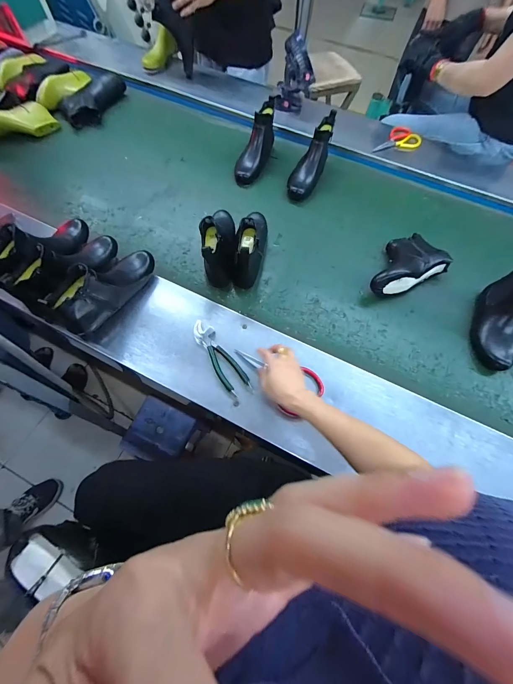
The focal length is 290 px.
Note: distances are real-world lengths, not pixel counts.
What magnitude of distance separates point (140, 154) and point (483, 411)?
4.105 feet

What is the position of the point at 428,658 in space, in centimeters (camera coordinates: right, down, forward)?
(7.3, 13.4, 12.4)

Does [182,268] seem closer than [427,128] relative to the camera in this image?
Yes

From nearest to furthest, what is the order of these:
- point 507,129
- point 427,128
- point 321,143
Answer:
1. point 321,143
2. point 507,129
3. point 427,128

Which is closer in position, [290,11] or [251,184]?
[251,184]

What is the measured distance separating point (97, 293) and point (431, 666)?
0.663 metres

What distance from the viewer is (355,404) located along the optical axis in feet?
1.967

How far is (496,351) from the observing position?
69.8cm

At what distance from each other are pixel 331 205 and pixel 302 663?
0.978 metres

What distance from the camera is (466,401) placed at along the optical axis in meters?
0.650

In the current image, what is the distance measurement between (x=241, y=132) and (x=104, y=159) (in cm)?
48.1

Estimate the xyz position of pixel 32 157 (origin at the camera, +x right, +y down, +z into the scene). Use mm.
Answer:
(-761, -626, 995)

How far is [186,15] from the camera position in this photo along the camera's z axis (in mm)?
1031

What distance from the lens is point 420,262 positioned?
2.427 feet

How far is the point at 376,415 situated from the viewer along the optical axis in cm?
59.4

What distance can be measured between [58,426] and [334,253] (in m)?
1.404

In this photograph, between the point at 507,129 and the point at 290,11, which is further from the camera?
the point at 290,11

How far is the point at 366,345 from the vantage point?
2.317 feet

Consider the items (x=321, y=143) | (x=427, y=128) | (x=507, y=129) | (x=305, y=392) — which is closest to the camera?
(x=305, y=392)

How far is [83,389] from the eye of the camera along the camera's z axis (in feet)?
4.754

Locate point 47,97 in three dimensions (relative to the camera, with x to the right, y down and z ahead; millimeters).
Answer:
(-760, -893, 1067)

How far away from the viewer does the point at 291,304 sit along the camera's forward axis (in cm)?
75.6

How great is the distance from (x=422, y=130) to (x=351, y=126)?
11.65 inches
